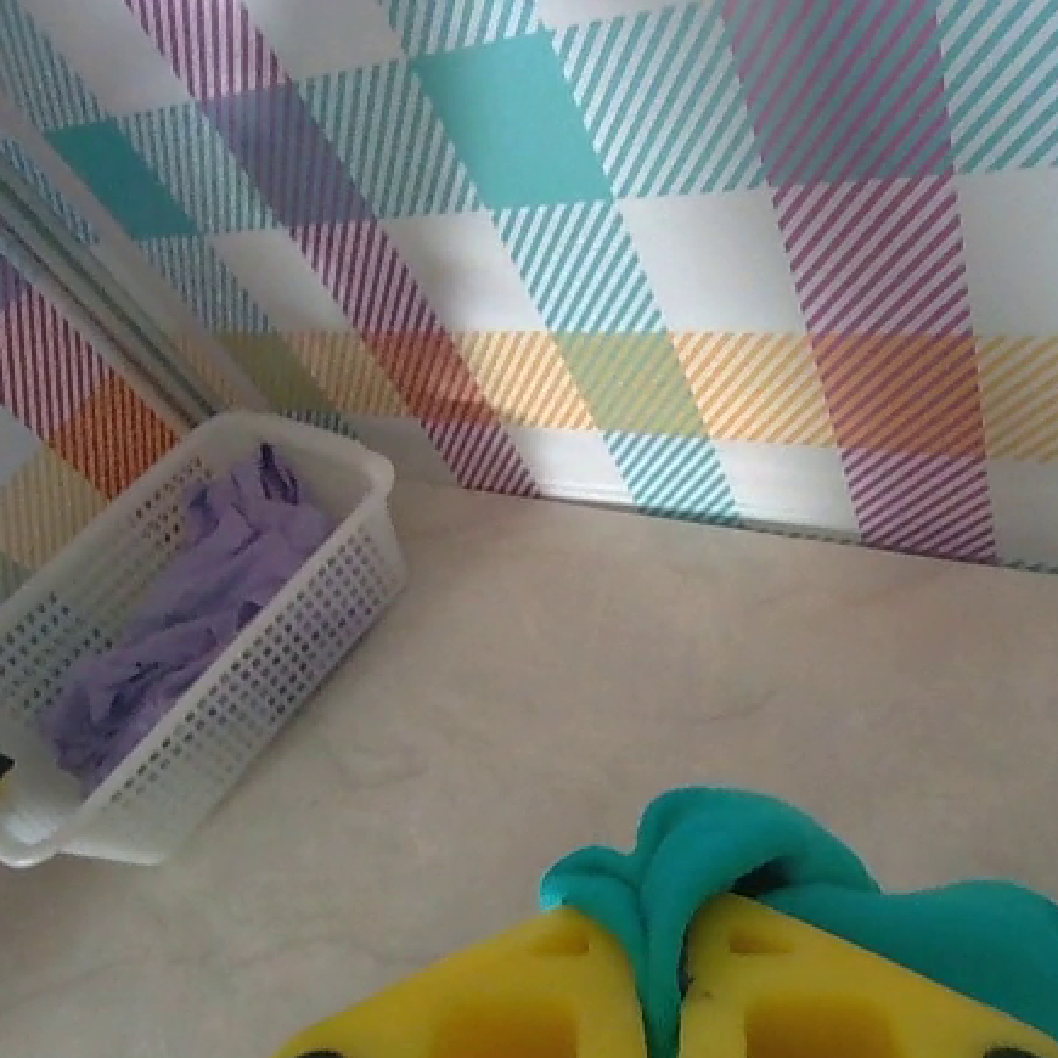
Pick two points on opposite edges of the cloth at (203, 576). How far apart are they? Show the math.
Actual size: about 28.6 cm
Edges: (51, 742), (295, 477)
Apparent size = sqrt((295 - 51)^2 + (742 - 477)^2) = 360 px
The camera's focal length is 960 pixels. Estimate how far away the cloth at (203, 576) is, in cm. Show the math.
Distance = focal length * actual size / apparent size = 960 * 28.6 / 360 = 76.3 cm
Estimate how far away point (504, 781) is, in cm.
60.9
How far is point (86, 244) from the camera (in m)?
0.742
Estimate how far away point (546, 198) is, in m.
0.513
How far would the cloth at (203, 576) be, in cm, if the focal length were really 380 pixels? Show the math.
Distance = focal length * actual size / apparent size = 380 * 28.6 / 360 = 30.2 cm
